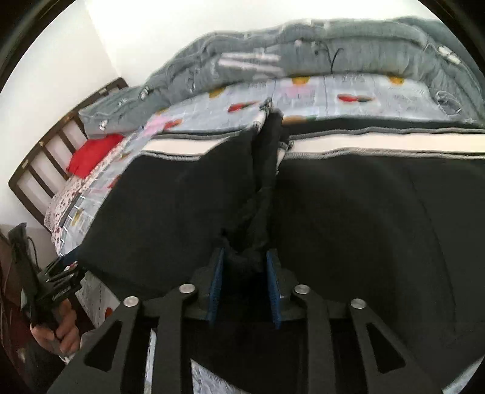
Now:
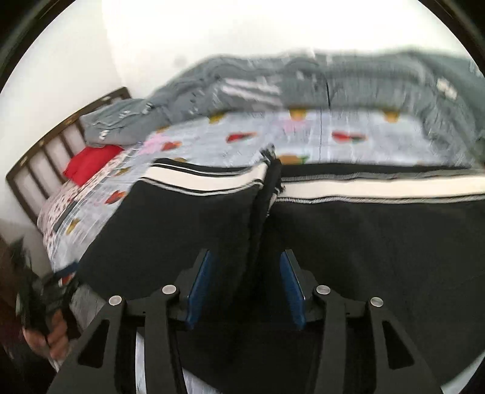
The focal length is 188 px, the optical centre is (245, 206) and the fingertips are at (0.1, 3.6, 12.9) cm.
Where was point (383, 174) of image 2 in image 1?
[395, 128]
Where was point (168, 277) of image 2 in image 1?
[171, 253]
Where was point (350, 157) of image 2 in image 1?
[359, 114]
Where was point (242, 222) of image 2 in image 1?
[249, 178]
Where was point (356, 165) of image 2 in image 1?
[367, 120]
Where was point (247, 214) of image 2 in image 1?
[251, 167]
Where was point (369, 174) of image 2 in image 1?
[382, 128]
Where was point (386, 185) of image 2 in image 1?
[400, 139]
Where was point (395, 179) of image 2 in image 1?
[408, 134]
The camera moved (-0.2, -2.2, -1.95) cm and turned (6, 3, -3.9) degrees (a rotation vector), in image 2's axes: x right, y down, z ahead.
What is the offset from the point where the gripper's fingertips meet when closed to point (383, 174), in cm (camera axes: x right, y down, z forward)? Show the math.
Same point in image 1: (395, 128)
Lens distortion: too large to triangulate
Depth by eye ~ 19.0 cm
Right of the camera ~ 17.5 cm
Down from the camera ~ -4.2 cm
From the fingertips = (right, down, depth) - fingertips = (17.5, -4.2, 19.0) - (0.1, 3.6, 12.9) = (17.4, -7.8, 6.1) cm
Would the fingertips close on that exact spot? no
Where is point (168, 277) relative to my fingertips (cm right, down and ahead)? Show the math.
Same point in image 1: (171, 253)
Lens distortion: too large to triangulate
Depth by eye ~ 15.8 cm
Right of the camera ~ -7.4 cm
Down from the camera ~ 6.7 cm
From the fingertips = (right, down, depth) - fingertips = (-7.4, 6.7, 15.8) - (0.1, 3.6, 12.9) = (-7.5, 3.1, 2.9) cm
Would the fingertips close on that exact spot? no
